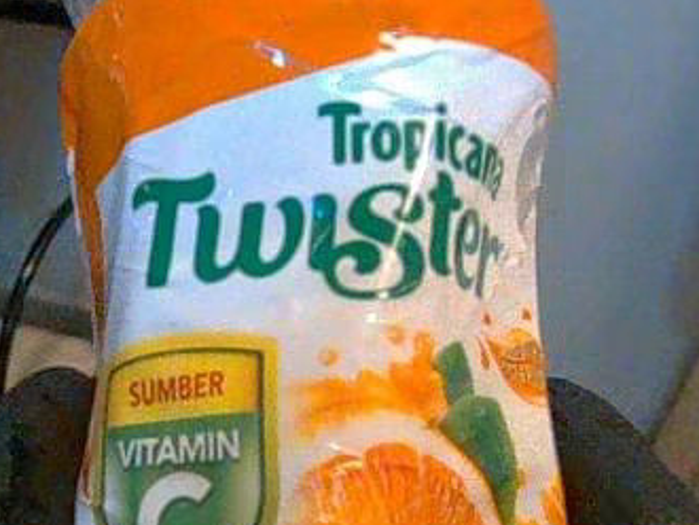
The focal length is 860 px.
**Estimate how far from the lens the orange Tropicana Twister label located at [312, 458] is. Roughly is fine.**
Estimated at 6 centimeters.

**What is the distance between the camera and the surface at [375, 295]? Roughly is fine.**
Close to 7 centimeters.

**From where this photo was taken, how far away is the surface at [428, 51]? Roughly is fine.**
About 8 centimeters from the camera.

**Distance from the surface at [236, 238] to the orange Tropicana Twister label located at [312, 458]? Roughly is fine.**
About 2 centimeters.

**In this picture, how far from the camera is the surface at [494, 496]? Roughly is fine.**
7 centimeters.

